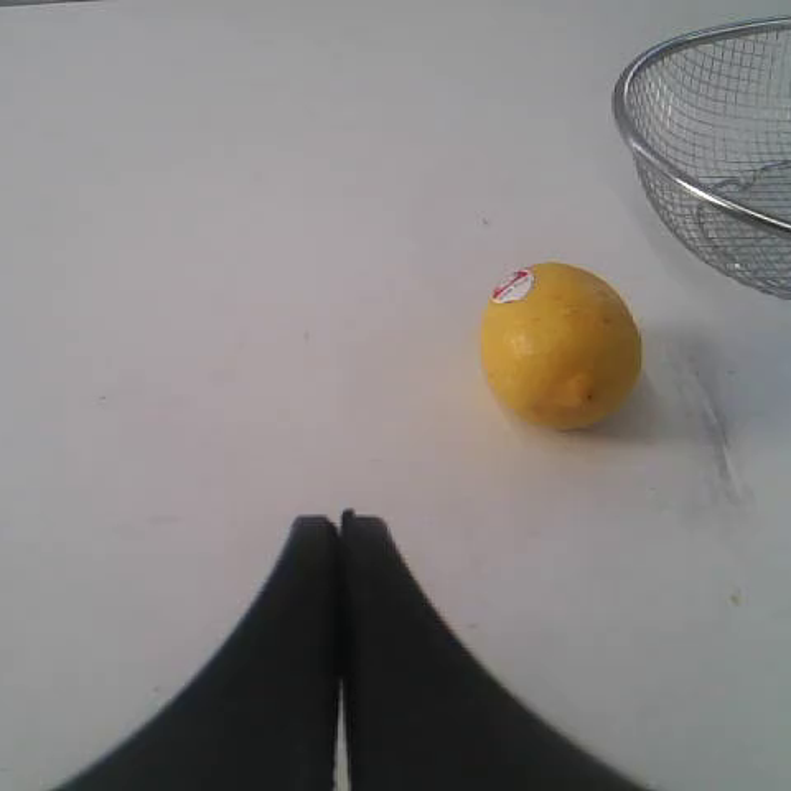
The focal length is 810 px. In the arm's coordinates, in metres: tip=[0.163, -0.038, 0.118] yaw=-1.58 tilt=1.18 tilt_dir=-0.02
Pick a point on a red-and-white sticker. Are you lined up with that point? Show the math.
Red-and-white sticker: at (518, 284)
Going straight down, the gripper lands: below the image
Offset right in the image ≈ 0.067 m
Offset up in the image ≈ 0.162 m
Image right, in the arm's axes = (cos(yaw), sin(yaw)) = (cos(-1.58), sin(-1.58)) = (-0.009, -1.000)
Image up, in the arm's axes = (-sin(yaw), cos(yaw)) = (1.000, -0.009)
Move = offset right × image right + offset up × image up = 0.067 × (-0.009, -1.000) + 0.162 × (1.000, -0.009) = (0.161, -0.068) m
Target = tip + move = (0.163, -0.038) + (0.161, -0.068) = (0.324, -0.106) m
Distance to move = √(0.161² + (-0.068)²) = 0.175 m
Lined up (within 0.02 m)? 0.175 ≥ 0.02, so no
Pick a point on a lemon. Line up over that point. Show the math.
Lemon: at (557, 338)
Going straight down, the gripper lands: below the image
Offset right in the image ≈ 0.075 m
Offset up in the image ≈ 0.134 m
Image right, in the arm's axes = (cos(yaw), sin(yaw)) = (cos(-1.58), sin(-1.58)) = (-0.009, -1.000)
Image up, in the arm's axes = (-sin(yaw), cos(yaw)) = (1.000, -0.009)
Move = offset right × image right + offset up × image up = 0.075 × (-0.009, -1.000) + 0.134 × (1.000, -0.009) = (0.133, -0.076) m
Target = tip + move = (0.163, -0.038) + (0.133, -0.076) = (0.296, -0.114) m
Distance to move = √(0.133² + (-0.076)²) = 0.153 m
Lined up already (within 0.02 m)? 0.153 ≥ 0.02, so no
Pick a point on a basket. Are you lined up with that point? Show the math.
Basket: at (734, 114)
Going straight down, the gripper lands: below the image
Offset right in the image ≈ 0.210 m
Offset up in the image ≈ 0.330 m
Image right, in the arm's axes = (cos(yaw), sin(yaw)) = (cos(-1.58), sin(-1.58)) = (-0.009, -1.000)
Image up, in the arm's axes = (-sin(yaw), cos(yaw)) = (1.000, -0.009)
Move = offset right × image right + offset up × image up = 0.210 × (-0.009, -1.000) + 0.330 × (1.000, -0.009) = (0.328, -0.213) m
Target = tip + move = (0.163, -0.038) + (0.328, -0.213) = (0.491, -0.251) m
Distance to move = √(0.328² + (-0.213)²) = 0.391 m
Lined up (within 0.02 m)? 0.391 ≥ 0.02, so no
